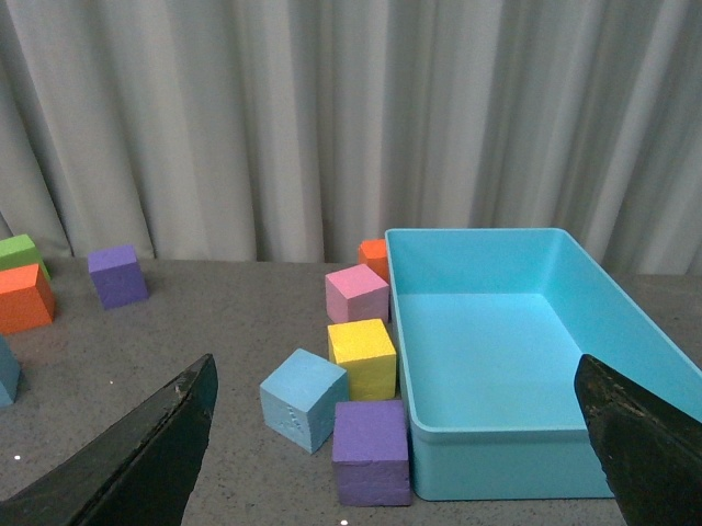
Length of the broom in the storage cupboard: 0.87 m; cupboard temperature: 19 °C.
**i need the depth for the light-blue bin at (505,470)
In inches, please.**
13.2

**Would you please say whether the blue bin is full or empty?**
It looks empty.

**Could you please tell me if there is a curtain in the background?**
Yes, there is a grey curtain in the background.

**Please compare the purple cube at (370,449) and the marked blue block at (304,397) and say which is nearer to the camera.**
purple cube

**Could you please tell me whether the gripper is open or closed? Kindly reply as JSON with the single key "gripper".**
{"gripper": "open"}

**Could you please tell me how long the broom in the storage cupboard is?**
The broom in the storage cupboard is 0.87 m long.

